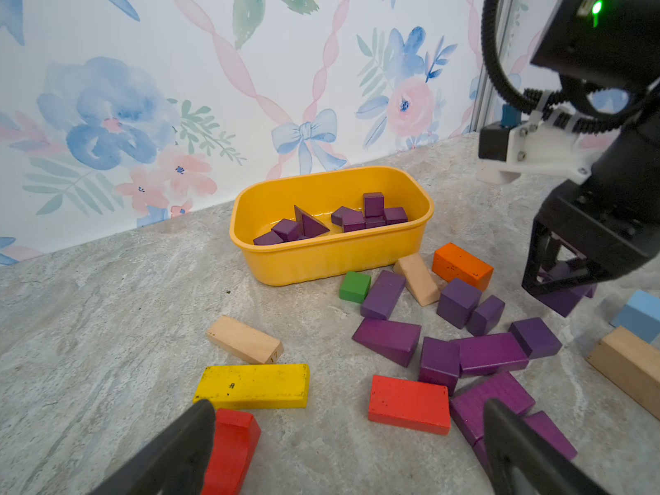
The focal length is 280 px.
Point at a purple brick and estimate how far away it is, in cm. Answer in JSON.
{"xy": [389, 337], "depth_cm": 25.7}
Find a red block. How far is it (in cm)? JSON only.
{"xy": [238, 432], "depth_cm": 19.5}
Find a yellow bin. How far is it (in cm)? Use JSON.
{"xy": [334, 253], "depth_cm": 31.1}
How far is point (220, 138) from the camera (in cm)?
48.6
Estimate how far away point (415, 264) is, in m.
0.33
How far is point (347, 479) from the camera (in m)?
0.19
